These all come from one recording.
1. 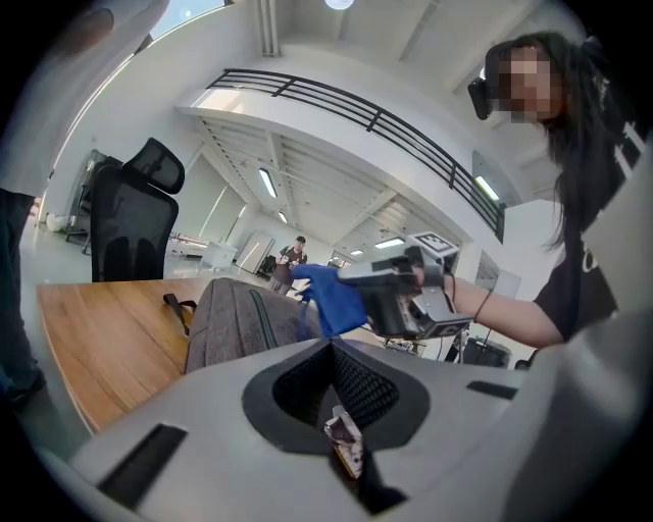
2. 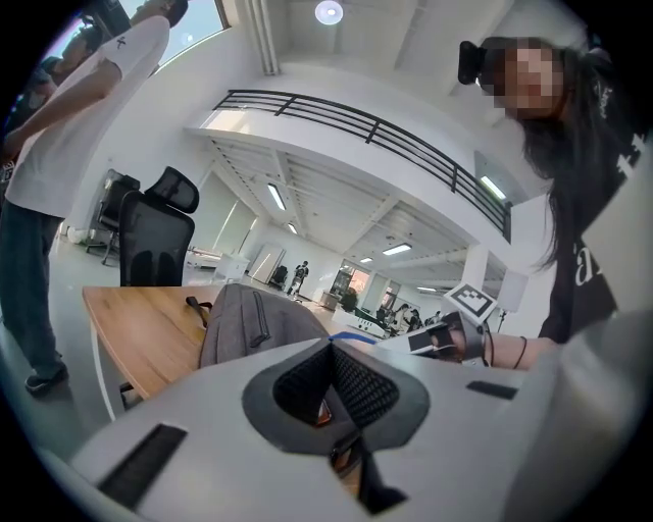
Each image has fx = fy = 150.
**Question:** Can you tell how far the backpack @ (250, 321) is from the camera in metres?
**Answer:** About 0.25 metres

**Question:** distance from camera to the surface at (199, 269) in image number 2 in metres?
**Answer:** About 3.56 metres

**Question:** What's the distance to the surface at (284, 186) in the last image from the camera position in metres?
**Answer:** About 3.13 metres

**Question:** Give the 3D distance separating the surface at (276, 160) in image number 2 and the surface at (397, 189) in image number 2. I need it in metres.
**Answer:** About 1.94 metres

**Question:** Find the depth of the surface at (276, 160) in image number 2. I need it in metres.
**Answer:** About 2.21 metres

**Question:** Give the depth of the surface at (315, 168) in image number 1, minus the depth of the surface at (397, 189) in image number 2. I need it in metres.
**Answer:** 0.74 metres

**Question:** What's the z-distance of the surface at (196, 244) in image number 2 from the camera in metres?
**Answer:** About 3.43 metres

